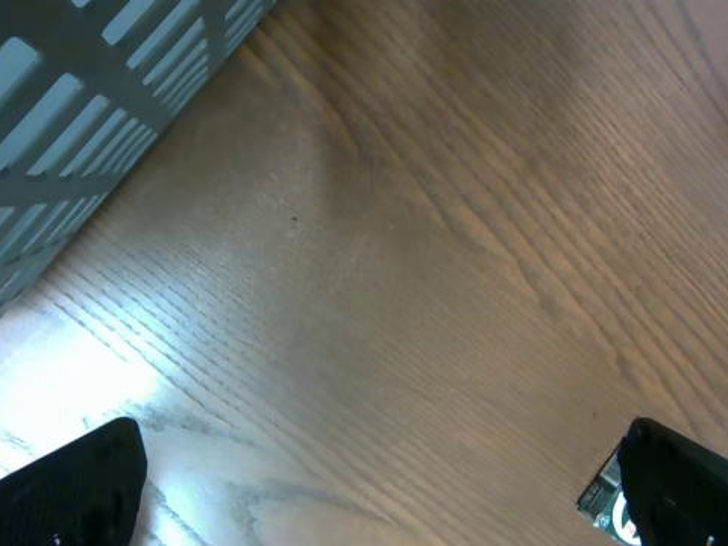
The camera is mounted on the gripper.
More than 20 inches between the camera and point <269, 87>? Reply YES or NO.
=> NO
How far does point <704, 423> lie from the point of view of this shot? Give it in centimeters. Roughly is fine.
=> 38 centimeters
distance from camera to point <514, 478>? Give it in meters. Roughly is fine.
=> 0.35 meters
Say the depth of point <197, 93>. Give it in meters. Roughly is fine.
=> 0.28 meters
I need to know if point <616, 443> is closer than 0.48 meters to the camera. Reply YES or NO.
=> YES
